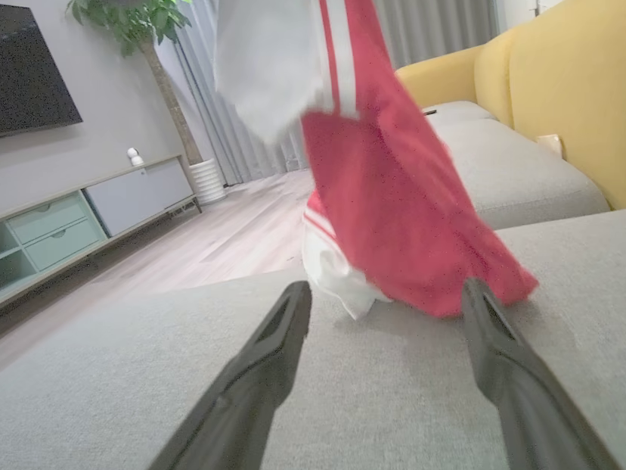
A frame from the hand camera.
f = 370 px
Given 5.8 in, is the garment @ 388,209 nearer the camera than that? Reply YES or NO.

NO.

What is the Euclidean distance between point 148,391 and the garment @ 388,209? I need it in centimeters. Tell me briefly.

The direct distance between point 148,391 and the garment @ 388,209 works out to 26.7 cm.

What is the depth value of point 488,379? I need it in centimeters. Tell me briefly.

The camera is separated from point 488,379 by 7.3 cm.

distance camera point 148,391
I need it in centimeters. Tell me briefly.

Point 148,391 appears at a camera distance of 34.4 cm.

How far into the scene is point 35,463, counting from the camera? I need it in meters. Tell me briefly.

From where the picture was taken, point 35,463 is about 0.313 m away.

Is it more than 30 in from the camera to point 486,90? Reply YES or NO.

YES.

